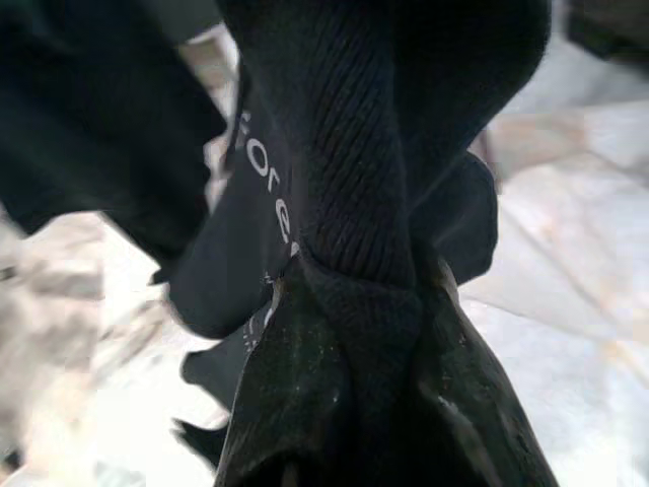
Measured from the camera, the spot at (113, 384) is 82.4 centimetres away.
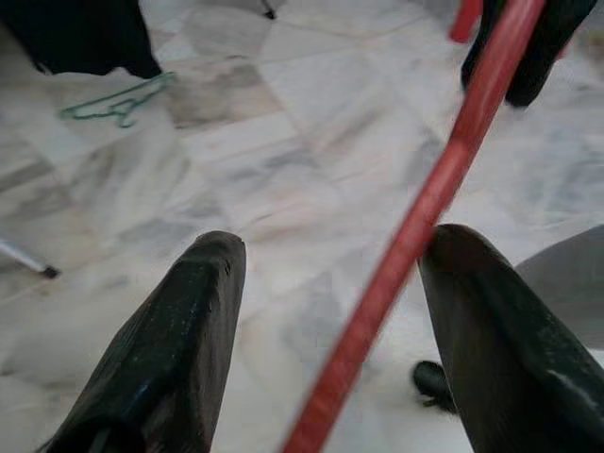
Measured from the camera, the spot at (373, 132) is 104.6 centimetres away.
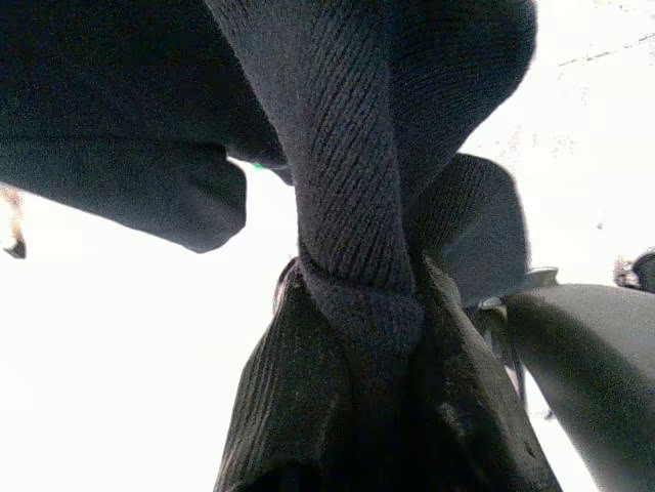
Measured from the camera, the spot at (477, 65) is 7.2 centimetres away.
